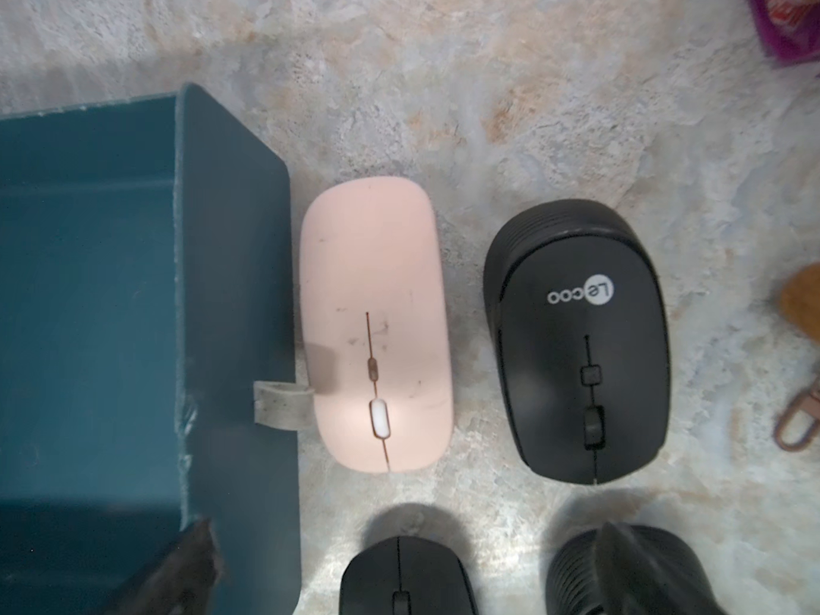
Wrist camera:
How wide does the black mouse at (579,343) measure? 5.8 cm
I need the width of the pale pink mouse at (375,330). 5.7 cm
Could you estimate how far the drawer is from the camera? 19.5 cm
